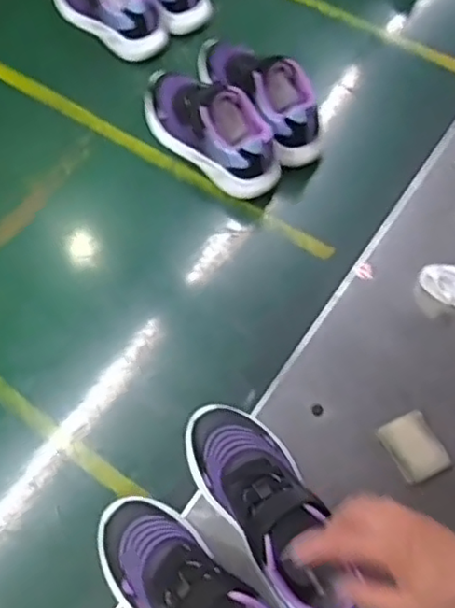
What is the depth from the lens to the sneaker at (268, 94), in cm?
75.1
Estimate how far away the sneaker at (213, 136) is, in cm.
75.3
